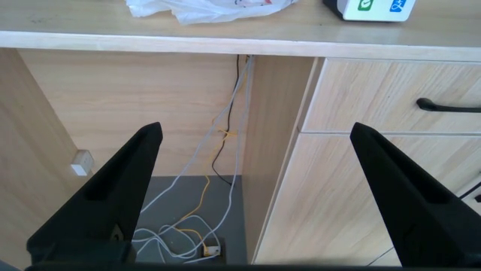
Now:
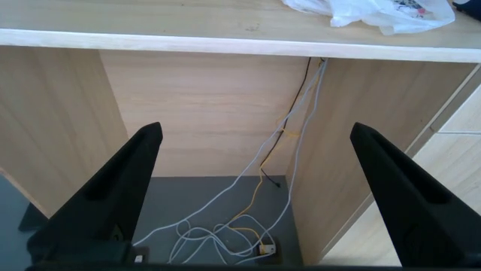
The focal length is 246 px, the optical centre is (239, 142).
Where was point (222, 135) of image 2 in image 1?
[166, 135]
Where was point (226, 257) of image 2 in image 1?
[168, 259]
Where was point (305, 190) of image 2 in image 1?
[248, 191]
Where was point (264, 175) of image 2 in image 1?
[215, 174]
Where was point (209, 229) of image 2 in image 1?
[154, 231]
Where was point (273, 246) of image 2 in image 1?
[218, 248]
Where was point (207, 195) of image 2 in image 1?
[158, 195]
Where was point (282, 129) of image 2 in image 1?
[226, 128]
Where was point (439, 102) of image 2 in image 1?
[298, 99]
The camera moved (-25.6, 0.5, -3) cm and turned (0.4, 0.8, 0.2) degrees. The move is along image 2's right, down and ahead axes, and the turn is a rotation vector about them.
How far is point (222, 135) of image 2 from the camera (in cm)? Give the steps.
Same point in image 1: (166, 135)
Lens distortion: small
Without the rotation = (166, 135) rotated by (-0.4, -0.8, -0.2) degrees = (162, 137)
Parallax in x = 162 - 222 = -60 px
Pixels from centre = 162 - 239 = -77 px
Depth = (focal length · move right - pixels from centre · move ahead) / parallax = (246 · (-25.6) - (-77) · (-3)) / (-60) = (-6297.6 - 231) / (-60) = -6528.6 / (-60) = 108.8 cm
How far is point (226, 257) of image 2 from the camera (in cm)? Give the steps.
Same point in image 1: (168, 259)
Lens distortion: small
Without the rotation = (168, 259) rotated by (-0.4, -0.8, -0.2) degrees = (164, 262)
Parallax in x = 164 - 226 = -62 px
Pixels from centre = 164 - 239 = -75 px
Depth = (focal length · move right - pixels from centre · move ahead) / parallax = (246 · (-25.6) - (-75) · (-3)) / (-62) = (-6297.6 - 225) / (-62) = -6522.6 / (-62) = 105.2 cm
